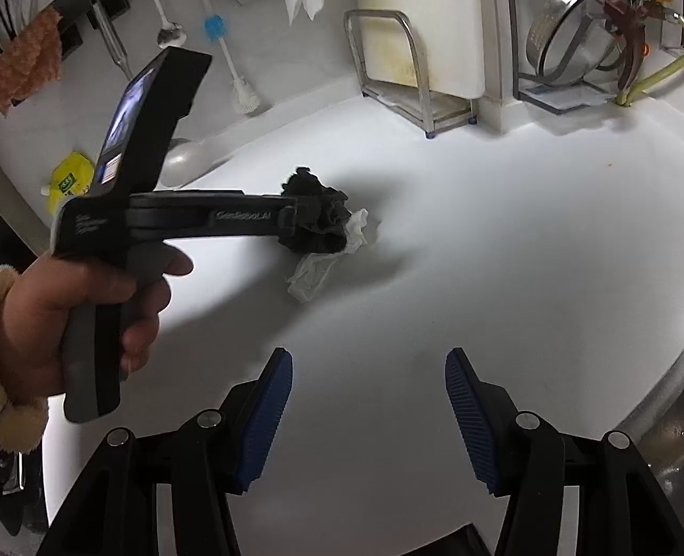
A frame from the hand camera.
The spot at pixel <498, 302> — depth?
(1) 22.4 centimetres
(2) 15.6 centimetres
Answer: (1) 22.4 centimetres
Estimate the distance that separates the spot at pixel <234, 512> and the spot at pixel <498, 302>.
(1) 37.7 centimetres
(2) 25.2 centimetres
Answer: (2) 25.2 centimetres
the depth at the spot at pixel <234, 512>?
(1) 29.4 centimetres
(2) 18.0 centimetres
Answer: (2) 18.0 centimetres
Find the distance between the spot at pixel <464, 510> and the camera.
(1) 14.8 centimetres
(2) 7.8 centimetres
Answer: (1) 14.8 centimetres
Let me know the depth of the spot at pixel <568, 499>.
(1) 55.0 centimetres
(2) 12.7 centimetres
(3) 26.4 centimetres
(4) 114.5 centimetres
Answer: (2) 12.7 centimetres
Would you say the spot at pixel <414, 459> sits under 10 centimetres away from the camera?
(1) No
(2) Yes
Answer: (1) No
